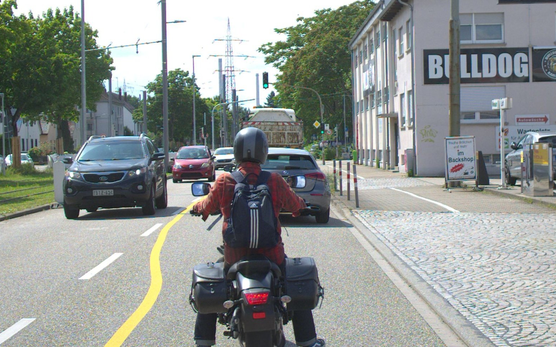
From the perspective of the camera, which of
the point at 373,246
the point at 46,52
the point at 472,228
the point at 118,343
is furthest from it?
the point at 46,52

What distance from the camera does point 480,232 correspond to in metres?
19.6

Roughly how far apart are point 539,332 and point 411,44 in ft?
152

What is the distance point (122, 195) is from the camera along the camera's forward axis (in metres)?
25.5

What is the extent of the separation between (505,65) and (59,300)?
3916 cm

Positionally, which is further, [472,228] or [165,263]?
[472,228]

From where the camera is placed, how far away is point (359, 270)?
1477 cm

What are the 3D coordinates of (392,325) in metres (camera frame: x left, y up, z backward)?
(-0.97, -1.29, -10.36)

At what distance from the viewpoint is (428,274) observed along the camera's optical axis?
45.7 ft

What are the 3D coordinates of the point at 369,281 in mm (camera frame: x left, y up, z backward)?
(-1025, -1201, -13604)

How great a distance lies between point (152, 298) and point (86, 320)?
1.38 meters

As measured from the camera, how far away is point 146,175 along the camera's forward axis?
25.7 metres

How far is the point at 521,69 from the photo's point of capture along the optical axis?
4903 cm

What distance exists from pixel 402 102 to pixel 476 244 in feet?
138

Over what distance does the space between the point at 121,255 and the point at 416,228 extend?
643 cm

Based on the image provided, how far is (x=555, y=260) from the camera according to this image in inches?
582

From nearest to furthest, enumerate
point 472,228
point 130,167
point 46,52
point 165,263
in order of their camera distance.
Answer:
point 165,263, point 472,228, point 130,167, point 46,52

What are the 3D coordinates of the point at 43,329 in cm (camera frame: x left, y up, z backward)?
(194, -128, -1008)

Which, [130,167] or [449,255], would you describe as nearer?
[449,255]

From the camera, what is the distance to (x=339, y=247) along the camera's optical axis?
17884 mm

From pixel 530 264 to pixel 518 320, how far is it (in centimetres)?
445

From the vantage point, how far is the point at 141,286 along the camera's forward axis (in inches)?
515

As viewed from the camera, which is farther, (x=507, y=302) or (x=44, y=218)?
(x=44, y=218)
